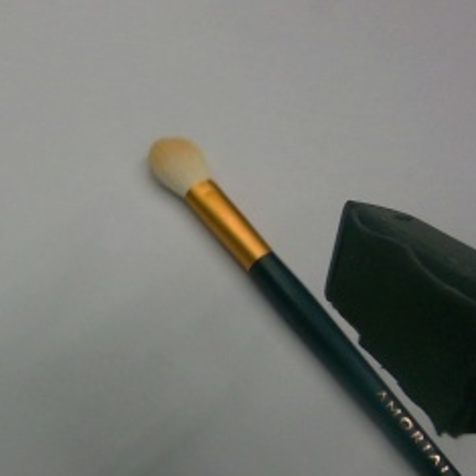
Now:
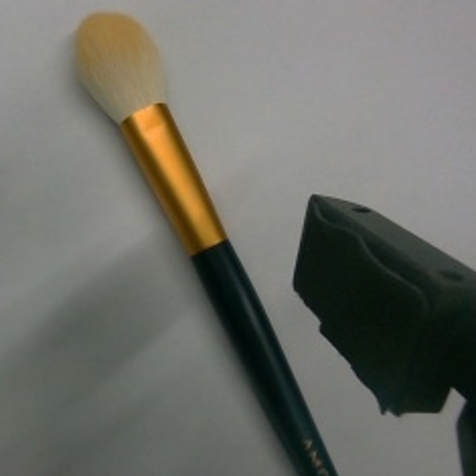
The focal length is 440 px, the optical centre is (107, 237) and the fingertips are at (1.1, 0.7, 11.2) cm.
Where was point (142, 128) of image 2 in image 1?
[200, 194]
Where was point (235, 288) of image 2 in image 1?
[289, 286]
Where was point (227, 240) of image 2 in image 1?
[272, 251]
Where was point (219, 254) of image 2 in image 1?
[271, 264]
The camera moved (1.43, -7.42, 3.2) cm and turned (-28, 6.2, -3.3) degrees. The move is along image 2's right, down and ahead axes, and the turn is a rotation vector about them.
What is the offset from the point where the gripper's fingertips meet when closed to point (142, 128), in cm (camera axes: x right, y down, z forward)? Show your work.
In image 1: (200, 194)
Lens distortion: small
With the camera's turn undone = (200, 194) rotated by (28, -6.2, 3.3) degrees = (173, -46)
Shift in y = -46 - 128 = -174 px
Pixels from centre = -46 - 237 = -283 px
Depth = (focal length · move down - pixels from centre · move ahead) / shift = (440 · (-7.42) - (-283) · 3.2) / (-174) = (-3264.8 - (-905.6)) / (-174) = -2359.2 / (-174) = 13.6 cm
Right of the camera = (x - centre x) · depth / focal length = (142 - 107) · 13.6 / 440 = 1.1 cm
Down from the camera = (y - centre y) · depth / focal length = (128 - 237) · 13.6 / 440 = -3.4 cm
Offset = (right, down, depth) - fingertips = (1.1, -3.4, 13.6) - (1.1, 0.7, 11.2) = (0.0, -4.1, 2.4) cm
Would closing now pinch that exact spot? no
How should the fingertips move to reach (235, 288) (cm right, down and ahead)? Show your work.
In image 1: (289, 286)
Lens distortion: small
With the camera's turn undone = (289, 286) rotated by (28, -6.2, 3.3) degrees = (247, 75)
Shift in y = 75 - 288 = -213 px
Pixels from centre = 75 - 237 = -162 px
Depth = (focal length · move down - pixels from centre · move ahead) / shift = (440 · (-7.42) - (-162) · 3.2) / (-213) = (-3264.8 - (-518.4)) / (-213) = -2746.4 / (-213) = 12.9 cm
Right of the camera = (x - centre x) · depth / focal length = (235 - 107) · 12.9 / 440 = 3.8 cm
Down from the camera = (y - centre y) · depth / focal length = (288 - 237) · 12.9 / 440 = 1.5 cm
Offset = (right, down, depth) - fingertips = (3.8, 1.5, 12.9) - (1.1, 0.7, 11.2) = (2.7, 0.8, 1.7) cm
Would closing now pinch that exact spot? maybe
